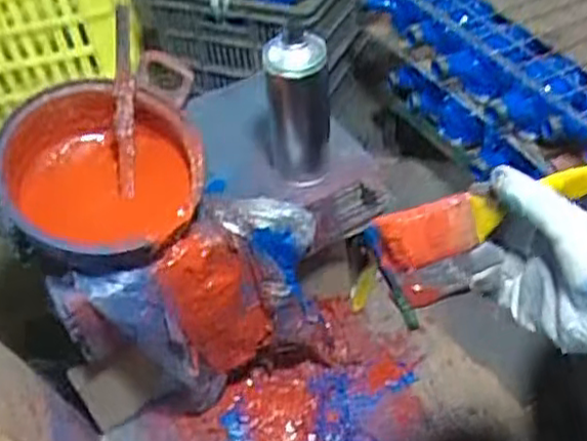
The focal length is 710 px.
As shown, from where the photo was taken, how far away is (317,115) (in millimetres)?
806

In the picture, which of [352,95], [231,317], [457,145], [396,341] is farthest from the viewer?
[352,95]

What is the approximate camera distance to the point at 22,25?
3.876 feet

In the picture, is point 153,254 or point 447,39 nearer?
point 153,254

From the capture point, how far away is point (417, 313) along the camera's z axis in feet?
3.261

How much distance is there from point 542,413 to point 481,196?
49.7 centimetres

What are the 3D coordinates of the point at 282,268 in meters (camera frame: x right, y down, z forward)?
(-0.012, 0.052, 0.781)

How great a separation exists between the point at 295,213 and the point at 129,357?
0.786 ft

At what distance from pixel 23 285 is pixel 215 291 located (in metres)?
0.273

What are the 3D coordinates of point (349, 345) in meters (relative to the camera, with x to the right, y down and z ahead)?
(0.075, 0.166, 0.944)

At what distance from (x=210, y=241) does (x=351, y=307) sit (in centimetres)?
33.3

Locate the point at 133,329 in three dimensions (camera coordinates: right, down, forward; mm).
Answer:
(-163, 111, 723)

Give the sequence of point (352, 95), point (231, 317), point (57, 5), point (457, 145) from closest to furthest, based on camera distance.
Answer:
point (231, 317), point (457, 145), point (57, 5), point (352, 95)

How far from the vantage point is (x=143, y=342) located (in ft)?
2.451

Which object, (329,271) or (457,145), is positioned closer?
(329,271)

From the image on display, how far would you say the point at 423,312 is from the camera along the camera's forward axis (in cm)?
99.4

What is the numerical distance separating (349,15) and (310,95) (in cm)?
66.6

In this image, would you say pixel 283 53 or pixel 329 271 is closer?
pixel 283 53

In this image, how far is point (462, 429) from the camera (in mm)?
867

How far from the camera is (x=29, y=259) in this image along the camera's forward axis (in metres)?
0.729

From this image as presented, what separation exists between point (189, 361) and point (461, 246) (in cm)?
42.7

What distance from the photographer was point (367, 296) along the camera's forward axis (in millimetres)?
1020

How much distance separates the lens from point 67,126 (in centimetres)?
76.3
